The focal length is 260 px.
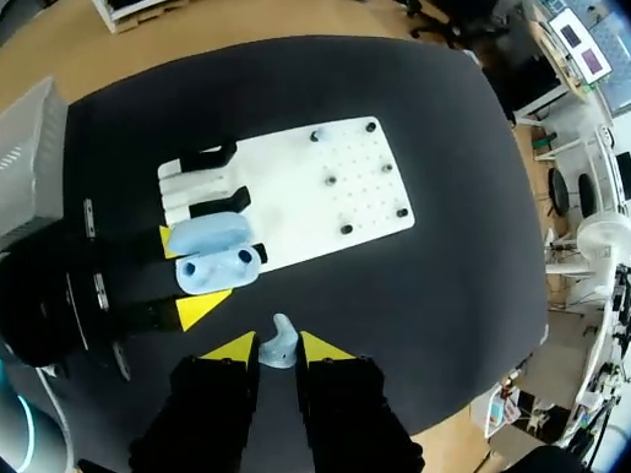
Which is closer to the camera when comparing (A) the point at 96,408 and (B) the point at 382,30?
(A) the point at 96,408

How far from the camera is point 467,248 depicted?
1.132 ft

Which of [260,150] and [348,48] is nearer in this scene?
[260,150]

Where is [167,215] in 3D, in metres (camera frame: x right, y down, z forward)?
(-0.171, -0.026, 0.265)

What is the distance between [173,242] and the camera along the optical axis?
126 millimetres

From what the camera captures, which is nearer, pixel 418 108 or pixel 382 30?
pixel 418 108

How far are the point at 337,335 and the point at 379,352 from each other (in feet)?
0.211

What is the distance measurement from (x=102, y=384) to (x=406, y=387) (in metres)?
0.430

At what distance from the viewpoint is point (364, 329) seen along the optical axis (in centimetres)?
30.2

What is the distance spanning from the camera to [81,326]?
0.109m

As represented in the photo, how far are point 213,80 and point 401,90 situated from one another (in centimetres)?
28.6

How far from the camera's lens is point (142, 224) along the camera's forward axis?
0.863 feet

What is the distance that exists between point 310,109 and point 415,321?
31.5cm

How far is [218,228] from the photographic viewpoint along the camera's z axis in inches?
5.11

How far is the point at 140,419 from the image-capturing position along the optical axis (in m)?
0.228

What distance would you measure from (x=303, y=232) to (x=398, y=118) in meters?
0.227

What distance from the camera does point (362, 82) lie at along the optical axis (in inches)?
13.43

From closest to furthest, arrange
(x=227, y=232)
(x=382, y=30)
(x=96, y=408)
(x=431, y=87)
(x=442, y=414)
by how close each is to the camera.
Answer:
(x=227, y=232) < (x=96, y=408) < (x=442, y=414) < (x=431, y=87) < (x=382, y=30)

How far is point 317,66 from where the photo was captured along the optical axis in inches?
13.04

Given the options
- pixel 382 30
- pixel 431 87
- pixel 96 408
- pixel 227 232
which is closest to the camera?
pixel 227 232

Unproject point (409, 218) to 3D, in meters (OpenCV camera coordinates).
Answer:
(0.124, -0.023, 0.325)

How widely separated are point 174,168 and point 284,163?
13.5 centimetres

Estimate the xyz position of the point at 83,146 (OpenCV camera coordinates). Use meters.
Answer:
(-0.337, -0.139, 0.252)
